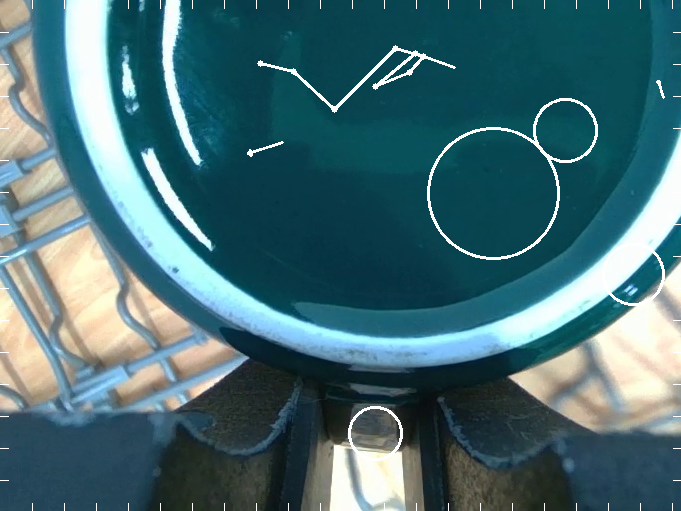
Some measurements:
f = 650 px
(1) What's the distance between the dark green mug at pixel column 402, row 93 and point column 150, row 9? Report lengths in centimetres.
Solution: ~3.6 centimetres
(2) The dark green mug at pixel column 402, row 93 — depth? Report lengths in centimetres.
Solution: ~8.8 centimetres
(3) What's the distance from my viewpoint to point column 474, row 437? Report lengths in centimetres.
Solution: ~6.7 centimetres
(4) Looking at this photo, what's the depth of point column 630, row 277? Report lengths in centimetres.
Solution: ~8.3 centimetres
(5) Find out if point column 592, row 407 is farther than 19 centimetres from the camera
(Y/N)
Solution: Y
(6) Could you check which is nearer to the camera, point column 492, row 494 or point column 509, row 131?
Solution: Point column 492, row 494
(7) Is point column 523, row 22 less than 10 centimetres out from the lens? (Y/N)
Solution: Y
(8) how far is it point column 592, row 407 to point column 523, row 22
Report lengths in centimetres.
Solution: ~20.0 centimetres
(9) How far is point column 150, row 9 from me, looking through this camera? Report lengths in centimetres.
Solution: ~8.8 centimetres
